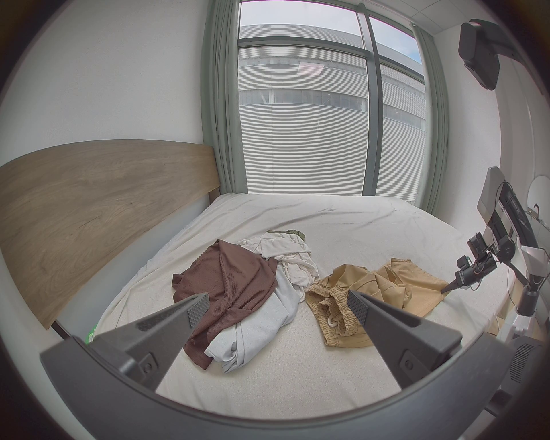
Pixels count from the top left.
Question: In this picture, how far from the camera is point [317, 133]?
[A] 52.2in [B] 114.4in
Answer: [A] 52.2in

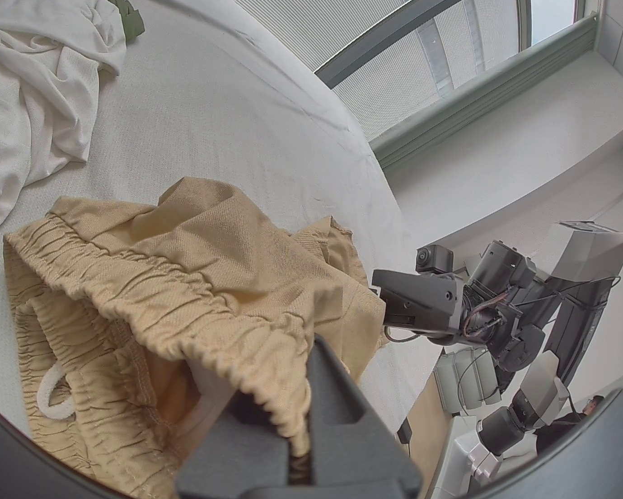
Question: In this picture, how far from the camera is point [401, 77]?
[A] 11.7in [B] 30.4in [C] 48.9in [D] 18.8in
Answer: [C] 48.9in

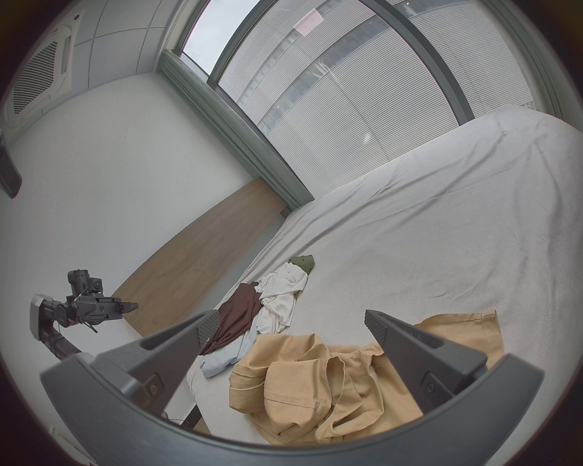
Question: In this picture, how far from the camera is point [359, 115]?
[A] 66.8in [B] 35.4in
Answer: [B] 35.4in

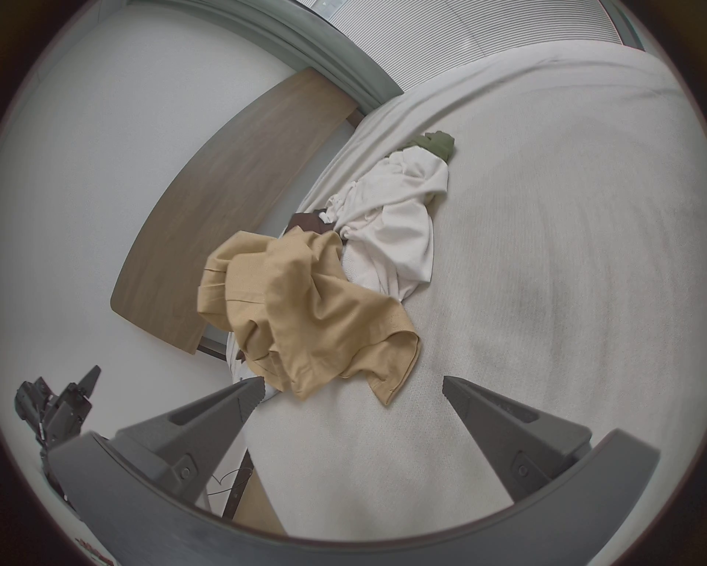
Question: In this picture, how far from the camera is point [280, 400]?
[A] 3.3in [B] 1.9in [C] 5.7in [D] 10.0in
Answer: [D] 10.0in

